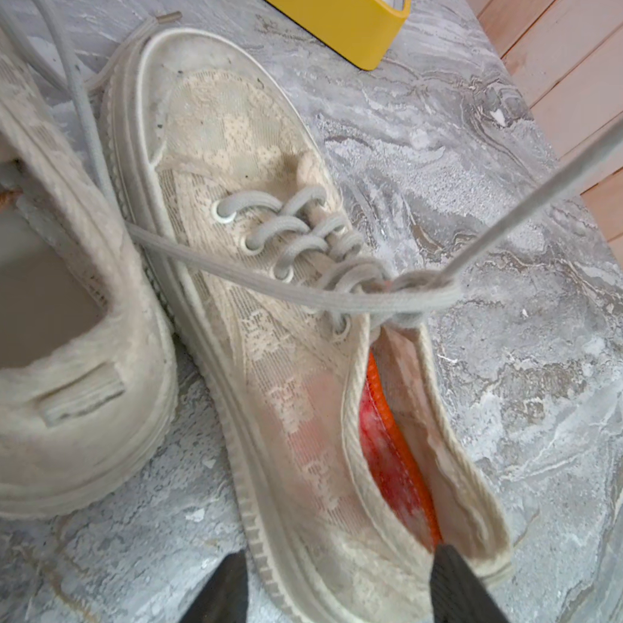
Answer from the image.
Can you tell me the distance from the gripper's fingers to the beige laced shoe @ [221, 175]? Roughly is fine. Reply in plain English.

The gap from the gripper tips to the beige laced shoe @ [221, 175] is around 13 centimeters.

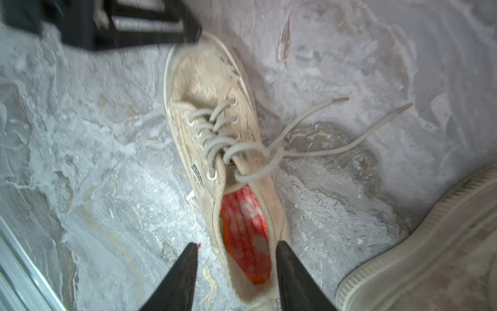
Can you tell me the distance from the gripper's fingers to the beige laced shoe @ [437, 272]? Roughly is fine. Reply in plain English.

The gap from the gripper tips to the beige laced shoe @ [437, 272] is around 18 centimeters.

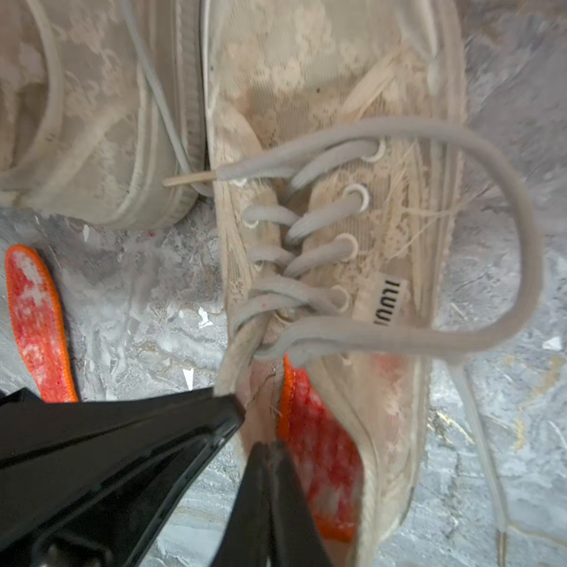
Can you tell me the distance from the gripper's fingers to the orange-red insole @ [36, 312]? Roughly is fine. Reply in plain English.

The gap from the gripper tips to the orange-red insole @ [36, 312] is around 29 centimeters.

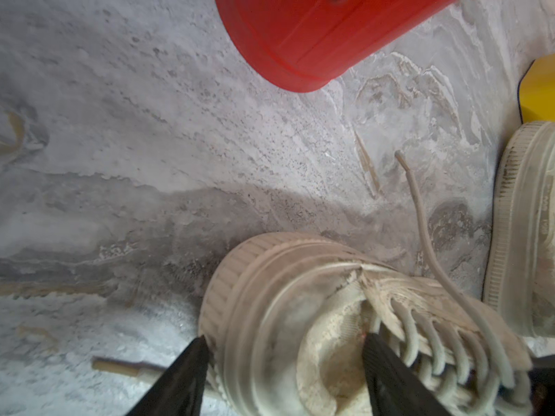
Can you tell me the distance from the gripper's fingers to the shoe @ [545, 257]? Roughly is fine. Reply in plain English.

The gap from the gripper tips to the shoe @ [545, 257] is around 32 centimeters.

